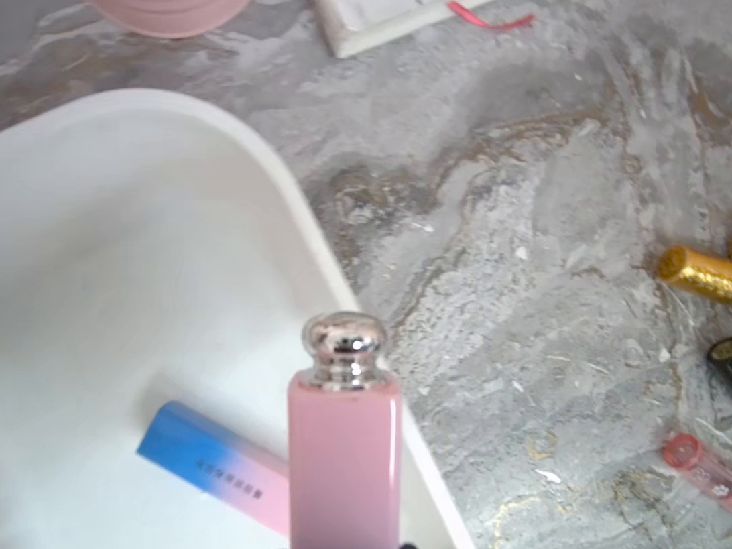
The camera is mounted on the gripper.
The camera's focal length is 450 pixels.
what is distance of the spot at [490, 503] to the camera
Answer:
It's about 8.0 inches away.
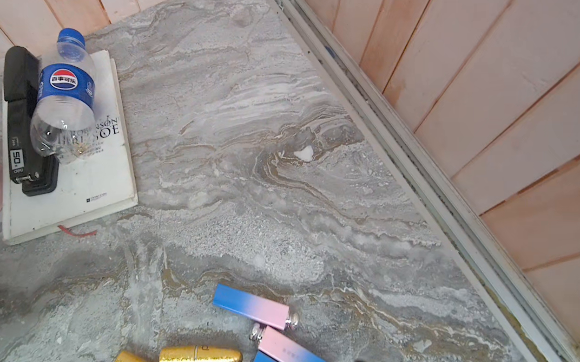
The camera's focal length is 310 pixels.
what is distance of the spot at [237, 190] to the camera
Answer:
It's about 13.7 inches away.
